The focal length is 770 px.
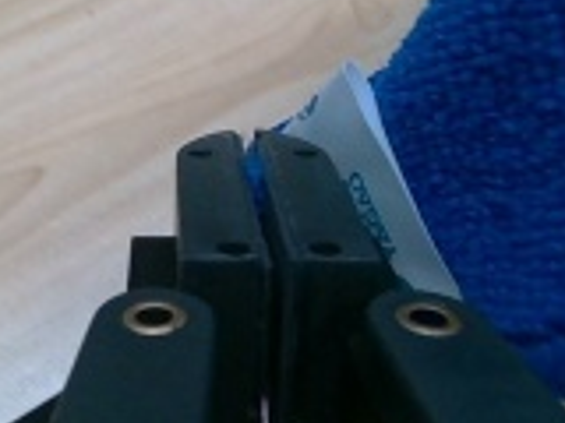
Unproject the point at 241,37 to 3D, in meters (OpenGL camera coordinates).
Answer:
(-0.012, 0.050, -0.217)

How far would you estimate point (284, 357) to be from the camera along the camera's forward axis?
84 millimetres

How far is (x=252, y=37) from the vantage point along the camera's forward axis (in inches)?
8.54

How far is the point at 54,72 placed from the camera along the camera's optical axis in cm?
20.5

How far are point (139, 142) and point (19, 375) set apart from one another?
0.217 ft

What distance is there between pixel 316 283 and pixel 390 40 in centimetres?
15.2

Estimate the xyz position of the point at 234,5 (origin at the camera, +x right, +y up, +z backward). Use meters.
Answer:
(-0.014, 0.061, -0.224)

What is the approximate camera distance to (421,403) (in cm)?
6.5

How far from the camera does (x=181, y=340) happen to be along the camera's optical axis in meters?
0.07

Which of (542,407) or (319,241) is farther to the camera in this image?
(319,241)

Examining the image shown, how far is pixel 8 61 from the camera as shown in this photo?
0.21 metres

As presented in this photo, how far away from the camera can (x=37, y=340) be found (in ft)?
0.53

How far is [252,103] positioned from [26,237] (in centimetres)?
6.9

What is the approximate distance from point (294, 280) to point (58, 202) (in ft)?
0.38

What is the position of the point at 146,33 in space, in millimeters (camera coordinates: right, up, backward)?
(-39, 51, -215)

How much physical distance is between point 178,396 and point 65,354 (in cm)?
10.8

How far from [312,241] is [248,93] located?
0.13 m

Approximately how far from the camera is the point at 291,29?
0.721 feet

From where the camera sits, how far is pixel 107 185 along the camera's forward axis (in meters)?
0.19
